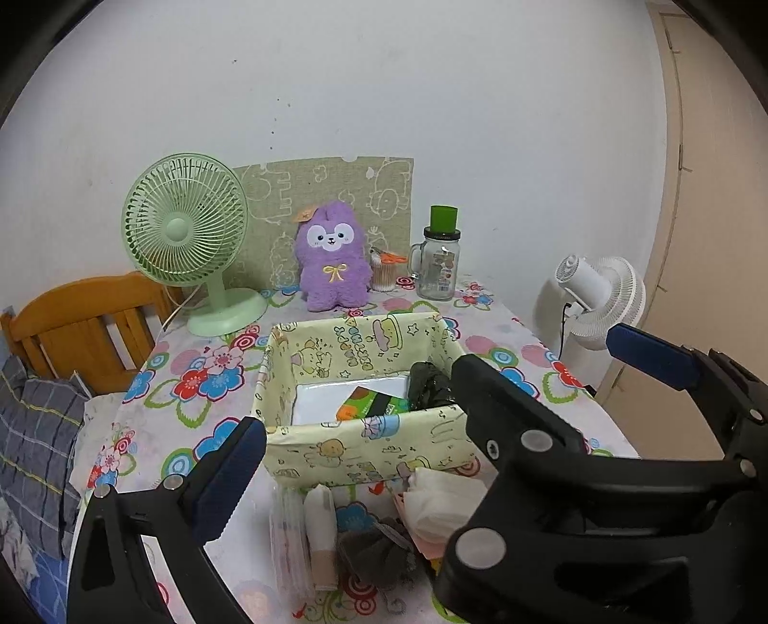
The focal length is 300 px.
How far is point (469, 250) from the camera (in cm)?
71.4
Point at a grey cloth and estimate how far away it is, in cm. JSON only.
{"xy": [375, 547], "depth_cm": 17.8}
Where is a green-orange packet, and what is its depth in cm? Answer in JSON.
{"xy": [370, 403], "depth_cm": 30.9}
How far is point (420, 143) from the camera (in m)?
0.546
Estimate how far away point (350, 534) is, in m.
0.186
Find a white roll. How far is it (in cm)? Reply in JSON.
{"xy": [319, 523], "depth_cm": 20.7}
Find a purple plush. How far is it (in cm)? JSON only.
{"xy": [334, 259], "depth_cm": 52.5}
